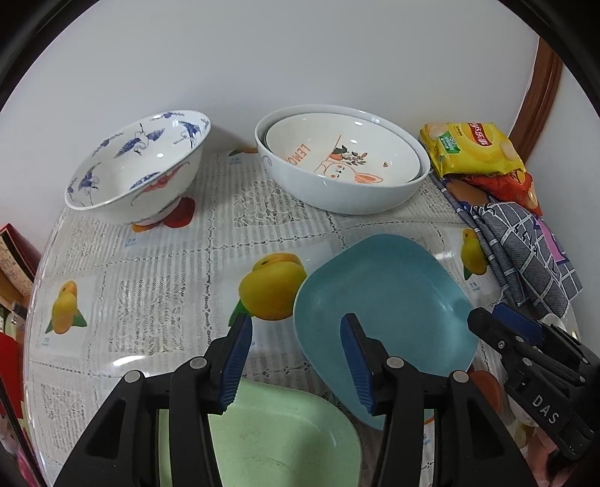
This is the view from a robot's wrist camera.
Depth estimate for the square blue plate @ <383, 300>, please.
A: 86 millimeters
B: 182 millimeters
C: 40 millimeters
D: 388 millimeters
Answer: B: 182 millimeters
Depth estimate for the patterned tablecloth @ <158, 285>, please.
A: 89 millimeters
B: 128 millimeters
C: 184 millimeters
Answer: C: 184 millimeters
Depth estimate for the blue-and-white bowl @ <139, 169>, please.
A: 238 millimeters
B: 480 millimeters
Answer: A: 238 millimeters
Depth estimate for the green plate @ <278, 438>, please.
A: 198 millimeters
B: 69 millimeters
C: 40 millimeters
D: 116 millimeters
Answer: D: 116 millimeters
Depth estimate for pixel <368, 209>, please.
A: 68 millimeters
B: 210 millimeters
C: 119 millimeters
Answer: B: 210 millimeters
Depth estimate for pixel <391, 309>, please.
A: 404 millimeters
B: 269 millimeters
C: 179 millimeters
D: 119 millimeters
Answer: C: 179 millimeters
